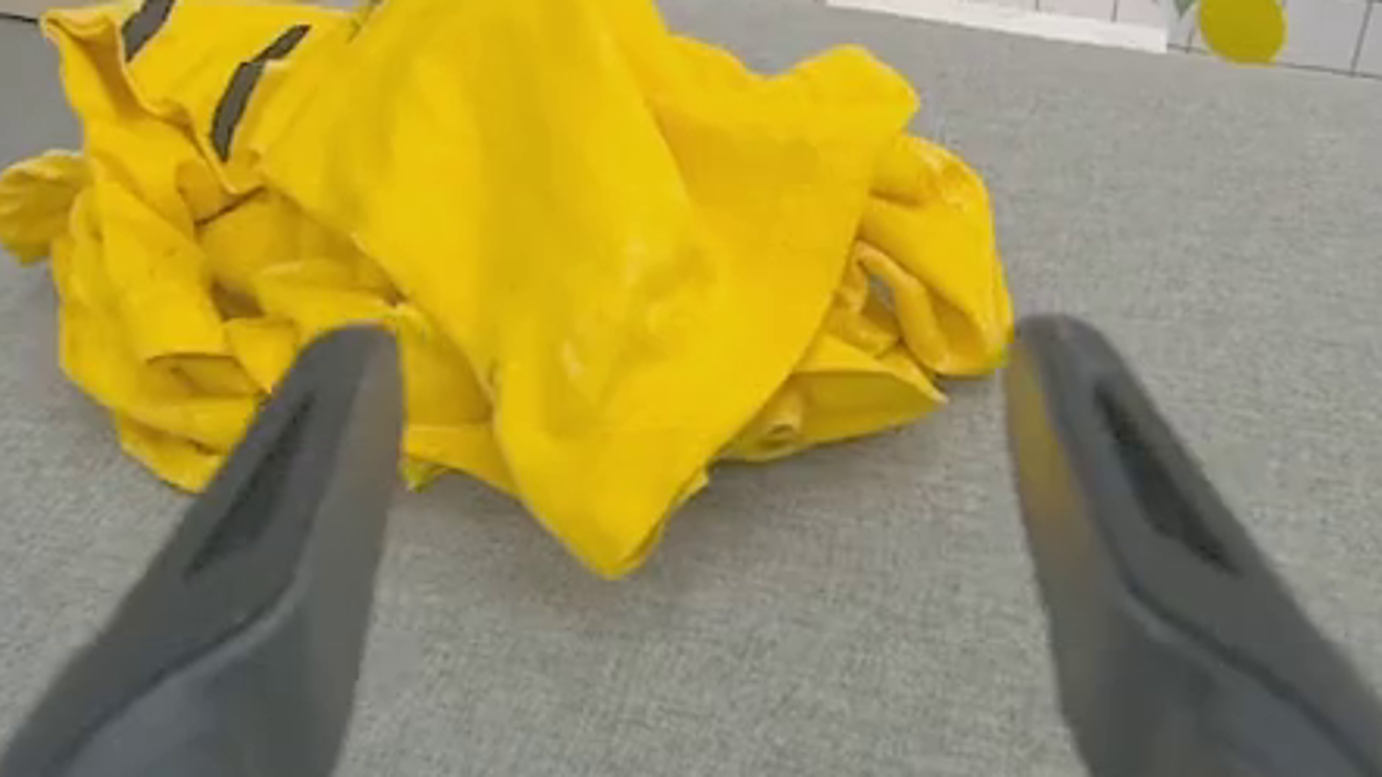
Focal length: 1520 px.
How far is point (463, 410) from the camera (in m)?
0.29
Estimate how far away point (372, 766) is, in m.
0.25
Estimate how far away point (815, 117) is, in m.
0.28
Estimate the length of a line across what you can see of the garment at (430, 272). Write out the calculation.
Physical size ~ 19.4 cm
Edge pixels: (63, 357), (947, 153)
Size in the image = sqrt((947 - 63)**2 + (357 - 153)**2) = 907 px
